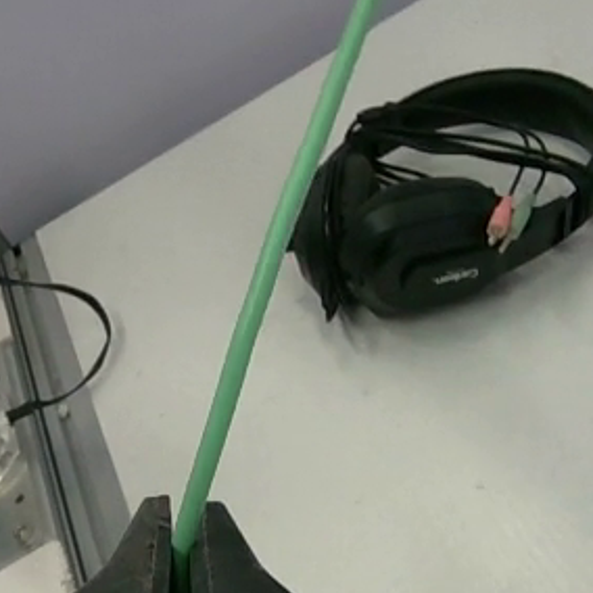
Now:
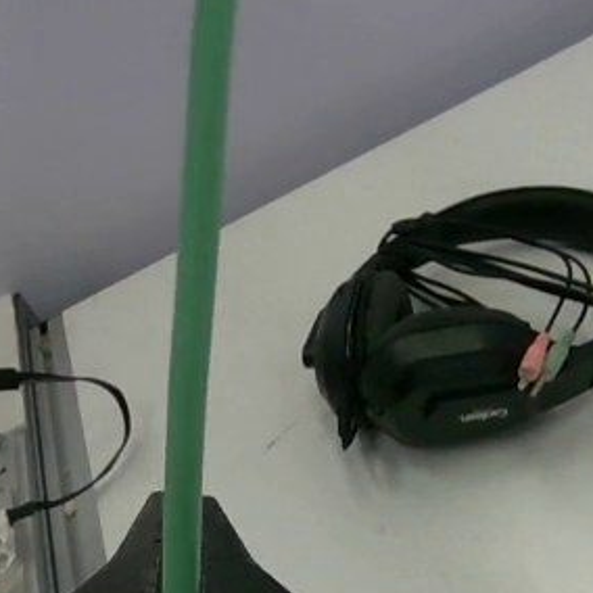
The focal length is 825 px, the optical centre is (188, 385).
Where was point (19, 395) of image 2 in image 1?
[3, 310]
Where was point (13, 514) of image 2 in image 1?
[12, 415]
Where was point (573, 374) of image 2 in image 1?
[535, 233]
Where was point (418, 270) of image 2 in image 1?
[383, 158]
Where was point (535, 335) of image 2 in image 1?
[500, 198]
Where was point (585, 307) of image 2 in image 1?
[543, 173]
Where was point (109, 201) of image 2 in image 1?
[74, 118]
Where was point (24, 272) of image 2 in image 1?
out of view
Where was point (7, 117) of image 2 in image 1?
out of view
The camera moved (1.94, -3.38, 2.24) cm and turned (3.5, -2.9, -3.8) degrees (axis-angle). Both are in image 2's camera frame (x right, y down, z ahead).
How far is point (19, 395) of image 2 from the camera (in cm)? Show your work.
In image 1: (3, 310)
Lens distortion: small
Without the rotation = (3, 310) rotated by (-3.5, 2.9, 3.8) degrees = (51, 351)
Parallax in y = 351 - 395 = -44 px
Pixels from centre = 351 - 385 = -34 px
Depth = (focal length * move down - pixels from centre * move ahead) / parallax = (825 * (-3.38) - (-34) * 2.24) / (-44) = (-2788.5 - (-76.16)) / (-44) = -2712.34 / (-44) = 61.6 cm
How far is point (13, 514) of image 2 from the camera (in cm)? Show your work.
In image 1: (12, 415)
Lens distortion: small
Without the rotation = (12, 415) rotated by (-3.5, 2.9, 3.8) degrees = (51, 455)
Parallax in y = 455 - 514 = -59 px
Pixels from centre = 455 - 385 = 70 px
Depth = (focal length * move down - pixels from centre * move ahead) / parallax = (825 * (-3.38) - 70 * 2.24) / (-59) = (-2788.5 - 156.8) / (-59) = -2945.3 / (-59) = 49.9 cm
